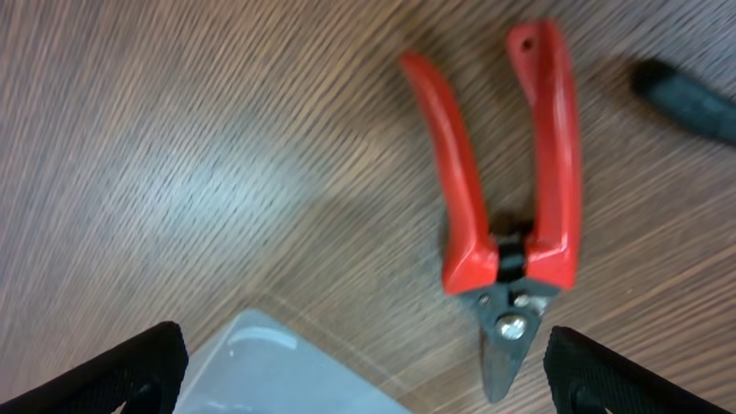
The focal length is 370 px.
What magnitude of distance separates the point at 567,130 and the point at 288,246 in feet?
0.392

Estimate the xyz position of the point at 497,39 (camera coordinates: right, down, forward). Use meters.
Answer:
(0.043, -0.054, 0.120)

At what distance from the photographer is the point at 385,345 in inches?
7.56

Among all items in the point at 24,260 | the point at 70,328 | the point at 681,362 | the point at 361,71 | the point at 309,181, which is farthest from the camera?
the point at 70,328

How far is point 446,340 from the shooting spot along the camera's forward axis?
18.5 centimetres

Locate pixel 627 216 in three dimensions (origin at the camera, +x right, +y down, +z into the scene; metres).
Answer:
(0.101, 0.004, 0.143)

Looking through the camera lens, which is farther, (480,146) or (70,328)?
(70,328)

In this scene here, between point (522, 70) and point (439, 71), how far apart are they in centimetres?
2.7

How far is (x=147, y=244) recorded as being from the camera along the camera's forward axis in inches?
7.08

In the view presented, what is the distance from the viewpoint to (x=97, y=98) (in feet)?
0.482

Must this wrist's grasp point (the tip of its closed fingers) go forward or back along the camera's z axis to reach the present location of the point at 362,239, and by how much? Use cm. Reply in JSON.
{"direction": "forward", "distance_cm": 6.8}

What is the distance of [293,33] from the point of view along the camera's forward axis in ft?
0.415

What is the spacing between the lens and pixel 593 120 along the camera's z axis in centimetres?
12.7

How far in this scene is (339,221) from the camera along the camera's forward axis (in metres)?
0.160

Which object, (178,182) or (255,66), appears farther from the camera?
(178,182)

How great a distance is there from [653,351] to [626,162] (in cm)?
10.1

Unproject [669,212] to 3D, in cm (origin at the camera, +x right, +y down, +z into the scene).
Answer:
(11.5, 0.2, 13.9)

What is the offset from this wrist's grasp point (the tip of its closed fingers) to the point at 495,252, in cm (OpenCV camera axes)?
(5.0, -1.7, 4.7)

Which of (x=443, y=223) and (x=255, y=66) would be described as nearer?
(x=255, y=66)

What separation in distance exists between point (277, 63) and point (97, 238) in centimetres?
13.1

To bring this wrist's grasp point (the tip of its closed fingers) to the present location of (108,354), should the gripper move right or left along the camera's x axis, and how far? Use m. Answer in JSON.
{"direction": "left", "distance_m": 0.050}

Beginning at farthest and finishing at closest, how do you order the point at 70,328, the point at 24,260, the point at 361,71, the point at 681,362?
the point at 70,328, the point at 24,260, the point at 681,362, the point at 361,71

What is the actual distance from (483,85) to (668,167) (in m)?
0.073

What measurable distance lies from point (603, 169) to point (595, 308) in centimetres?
6.8

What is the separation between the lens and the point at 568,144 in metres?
0.116

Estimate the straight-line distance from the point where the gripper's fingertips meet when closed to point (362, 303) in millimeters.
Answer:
86

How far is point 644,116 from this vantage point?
0.409 ft
